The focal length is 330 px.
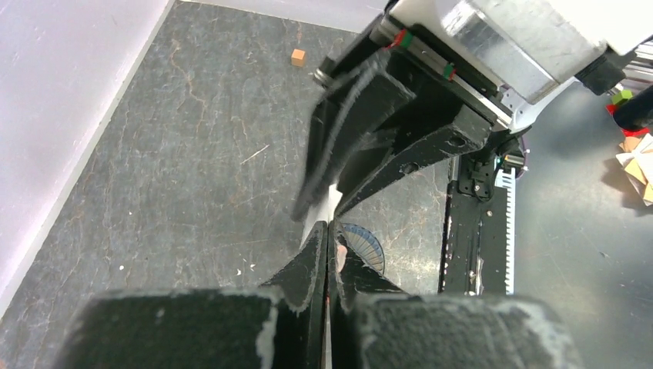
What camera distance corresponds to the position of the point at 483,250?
61.9 cm

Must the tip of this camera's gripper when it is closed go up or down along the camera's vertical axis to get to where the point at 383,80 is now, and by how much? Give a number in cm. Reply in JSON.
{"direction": "up", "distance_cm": 6.2}

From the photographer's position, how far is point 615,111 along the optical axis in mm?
744

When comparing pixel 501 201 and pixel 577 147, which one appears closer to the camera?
pixel 501 201

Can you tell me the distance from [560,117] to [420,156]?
0.748m

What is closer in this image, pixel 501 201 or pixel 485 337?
pixel 485 337

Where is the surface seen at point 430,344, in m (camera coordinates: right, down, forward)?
(0.009, 0.015, 0.030)

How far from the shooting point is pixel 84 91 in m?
0.635

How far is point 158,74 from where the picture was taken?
28.59 inches

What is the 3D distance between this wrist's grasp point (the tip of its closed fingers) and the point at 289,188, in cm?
50.4

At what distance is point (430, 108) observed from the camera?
16.3 centimetres

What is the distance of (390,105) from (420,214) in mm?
522

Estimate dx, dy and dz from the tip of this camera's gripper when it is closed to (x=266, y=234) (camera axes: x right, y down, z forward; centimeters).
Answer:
(-11.8, 7.1, 46.2)

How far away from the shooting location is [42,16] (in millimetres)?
533

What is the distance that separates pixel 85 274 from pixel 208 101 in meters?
0.397

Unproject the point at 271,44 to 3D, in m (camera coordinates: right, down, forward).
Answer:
(-0.141, -0.329, 0.775)

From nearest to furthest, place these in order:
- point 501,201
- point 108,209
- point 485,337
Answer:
point 485,337, point 108,209, point 501,201

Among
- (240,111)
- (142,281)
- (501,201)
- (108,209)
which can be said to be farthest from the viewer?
(240,111)

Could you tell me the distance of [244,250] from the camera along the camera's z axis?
23.54 inches

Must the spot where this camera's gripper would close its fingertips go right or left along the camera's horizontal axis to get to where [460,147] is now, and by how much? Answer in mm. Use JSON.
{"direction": "right", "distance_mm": 63}

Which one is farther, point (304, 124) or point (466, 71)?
point (304, 124)

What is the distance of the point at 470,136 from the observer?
0.496ft

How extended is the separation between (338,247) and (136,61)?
82.0cm

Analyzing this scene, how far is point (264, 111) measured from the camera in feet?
2.320

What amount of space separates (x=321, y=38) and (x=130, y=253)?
611 millimetres

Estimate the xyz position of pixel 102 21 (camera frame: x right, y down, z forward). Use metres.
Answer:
(-0.448, -0.321, 0.645)

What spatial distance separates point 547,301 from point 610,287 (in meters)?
0.129
